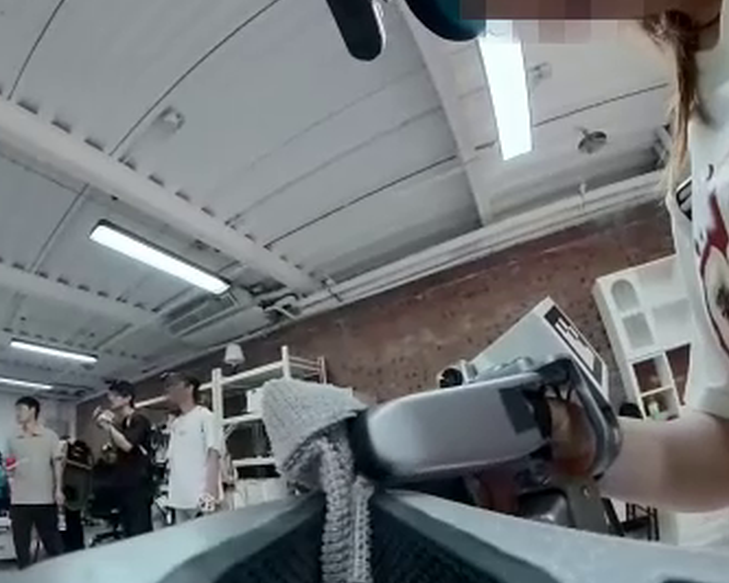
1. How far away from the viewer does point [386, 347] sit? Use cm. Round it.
331 centimeters
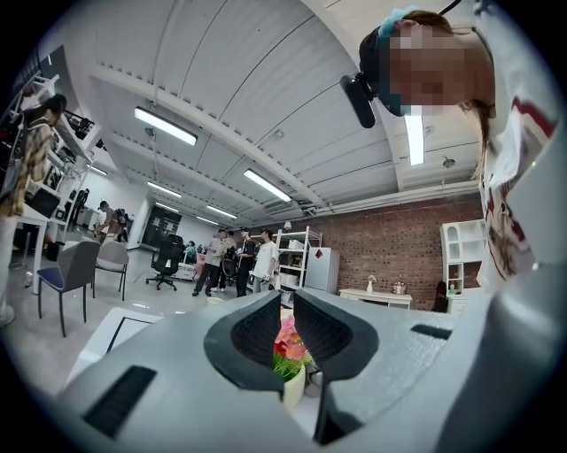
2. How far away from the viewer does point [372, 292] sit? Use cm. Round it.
221 centimeters
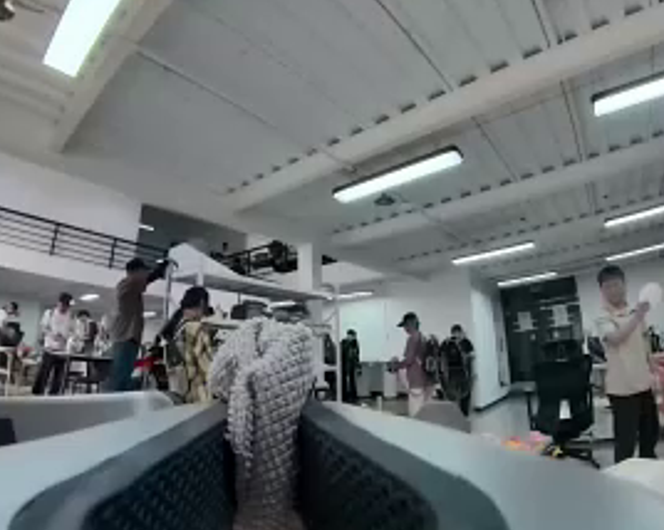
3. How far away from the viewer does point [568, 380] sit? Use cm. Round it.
301 centimeters
